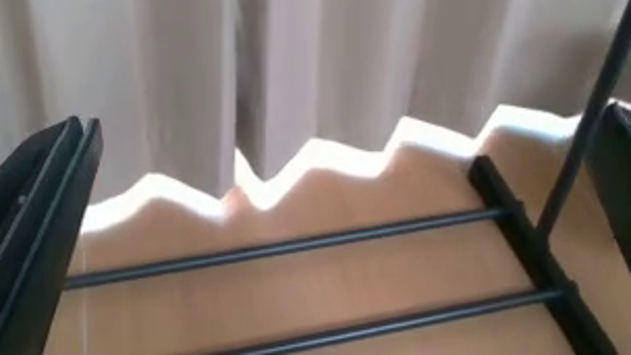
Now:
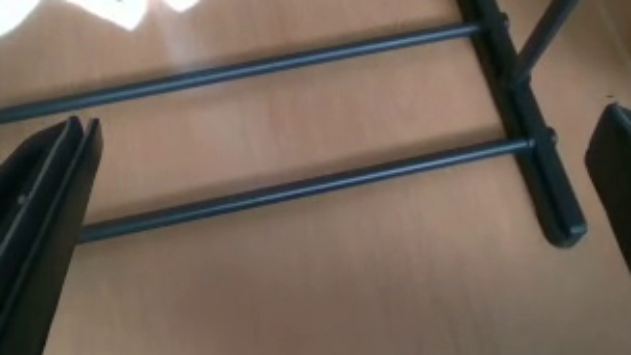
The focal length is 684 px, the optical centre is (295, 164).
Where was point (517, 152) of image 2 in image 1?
[548, 301]
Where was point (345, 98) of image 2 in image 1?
[401, 266]
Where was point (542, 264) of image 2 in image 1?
out of view
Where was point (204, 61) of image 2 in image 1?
[286, 239]
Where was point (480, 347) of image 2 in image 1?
out of view
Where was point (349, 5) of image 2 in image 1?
[396, 200]
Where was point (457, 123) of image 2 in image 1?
[495, 284]
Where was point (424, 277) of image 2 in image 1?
out of view
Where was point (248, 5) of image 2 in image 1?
[316, 200]
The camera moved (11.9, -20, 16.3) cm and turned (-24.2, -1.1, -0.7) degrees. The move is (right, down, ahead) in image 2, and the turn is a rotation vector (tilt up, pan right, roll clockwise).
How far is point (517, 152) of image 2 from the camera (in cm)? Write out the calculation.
In image 1: (548, 301)
Lens distortion: small
Corrected for the turn = (548, 301) rotated by (24.2, 1.1, 0.7) degrees = (565, 11)
Shift in y = 11 - 152 = -141 px
Pixels from centre = 11 - 164 = -153 px
Depth = (focal length * move down - pixels from centre * move ahead) / shift = (684 * (-20) - (-153) * 16.3) / (-141) = (-13680 - (-2493.9)) / (-141) = -11186.1 / (-141) = 79.3 cm
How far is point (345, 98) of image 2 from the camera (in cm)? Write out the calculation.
In image 1: (401, 266)
Lens distortion: small
Corrected for the turn = (401, 266) rotated by (24.2, 1.1, 0.7) degrees = (418, -27)
Shift in y = -27 - 98 = -125 px
Pixels from centre = -27 - 164 = -191 px
Depth = (focal length * move down - pixels from centre * move ahead) / shift = (684 * (-20) - (-191) * 16.3) / (-125) = (-13680 - (-3113.3)) / (-125) = -10566.7 / (-125) = 84.5 cm
